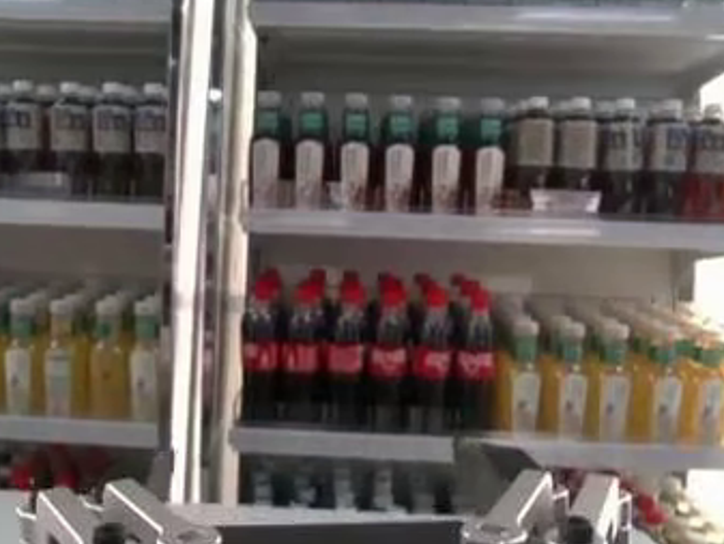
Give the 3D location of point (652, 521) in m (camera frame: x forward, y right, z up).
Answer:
(1.171, 0.466, -0.403)

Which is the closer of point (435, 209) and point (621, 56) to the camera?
point (435, 209)

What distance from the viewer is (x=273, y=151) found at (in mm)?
1165

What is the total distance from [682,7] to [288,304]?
0.79 m

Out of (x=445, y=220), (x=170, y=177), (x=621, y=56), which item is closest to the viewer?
(x=170, y=177)

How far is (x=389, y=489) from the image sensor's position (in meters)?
1.29

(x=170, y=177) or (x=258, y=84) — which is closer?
(x=170, y=177)

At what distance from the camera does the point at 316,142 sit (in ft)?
3.85

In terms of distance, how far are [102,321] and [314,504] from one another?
49.1 cm

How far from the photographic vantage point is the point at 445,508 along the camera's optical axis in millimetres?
1257

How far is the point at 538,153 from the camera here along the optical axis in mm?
1189

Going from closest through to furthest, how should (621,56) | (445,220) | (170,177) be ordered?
1. (170,177)
2. (445,220)
3. (621,56)

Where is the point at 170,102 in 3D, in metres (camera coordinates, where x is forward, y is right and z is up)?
(1.028, -0.280, 0.246)

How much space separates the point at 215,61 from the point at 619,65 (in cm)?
79.2

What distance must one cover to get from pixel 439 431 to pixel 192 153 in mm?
587

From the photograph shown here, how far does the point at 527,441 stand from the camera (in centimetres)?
115.0

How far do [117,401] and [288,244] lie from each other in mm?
492

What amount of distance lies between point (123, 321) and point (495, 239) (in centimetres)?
62.7

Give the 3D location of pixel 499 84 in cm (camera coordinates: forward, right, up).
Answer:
(147.5, 27.1, 37.3)

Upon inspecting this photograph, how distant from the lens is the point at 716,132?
1192 mm

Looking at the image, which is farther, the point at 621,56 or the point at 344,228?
the point at 621,56

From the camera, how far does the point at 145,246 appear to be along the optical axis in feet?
4.82

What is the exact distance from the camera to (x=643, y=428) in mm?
1177
